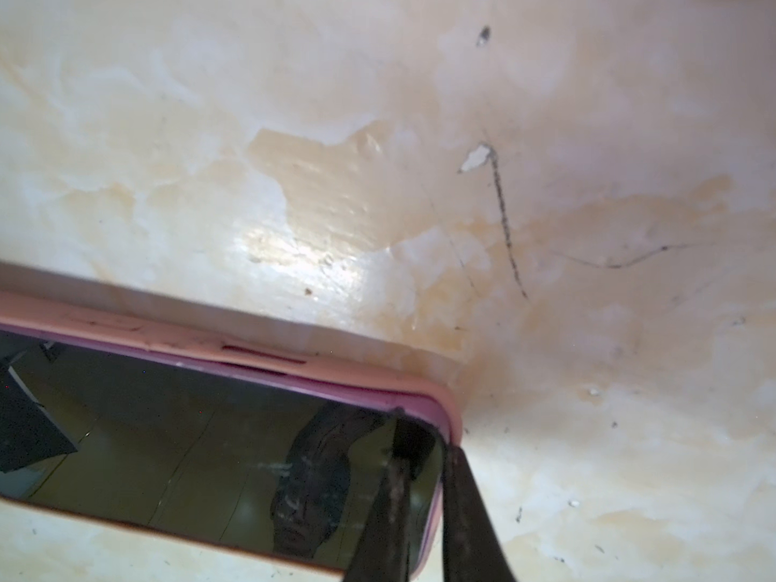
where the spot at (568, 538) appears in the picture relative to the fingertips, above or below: below
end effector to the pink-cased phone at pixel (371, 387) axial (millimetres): 7
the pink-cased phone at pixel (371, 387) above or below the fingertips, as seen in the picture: above
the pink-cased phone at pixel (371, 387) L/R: left
